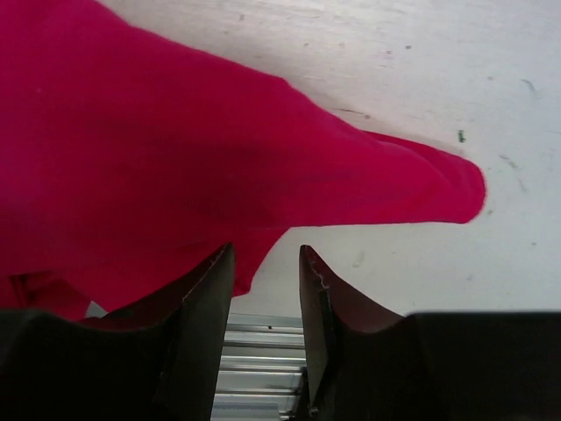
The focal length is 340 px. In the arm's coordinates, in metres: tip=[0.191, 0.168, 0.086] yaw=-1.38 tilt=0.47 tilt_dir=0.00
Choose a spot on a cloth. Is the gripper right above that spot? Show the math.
Cloth: at (152, 151)
Spot straight below the gripper: (261, 211)
Gap right in the picture ≈ -0.053 m
Gap up in the picture ≈ 0.037 m
Picture right, in the arm's axes = (cos(yaw), sin(yaw)) = (cos(-1.38), sin(-1.38)) = (0.190, -0.982)
Picture up, in the arm's axes = (-sin(yaw), cos(yaw)) = (0.982, 0.190)
Move = gap right × picture right + gap up × picture up = -0.053 × (0.190, -0.982) + 0.037 × (0.982, 0.190) = (0.026, 0.059) m
Goal = tip + move = (0.191, 0.168) + (0.026, 0.059) = (0.217, 0.227) m
Length of the move = √(0.026² + 0.059²) = 0.064 m
Lined up (within 0.02 m)? 0.064 ≥ 0.02, so no
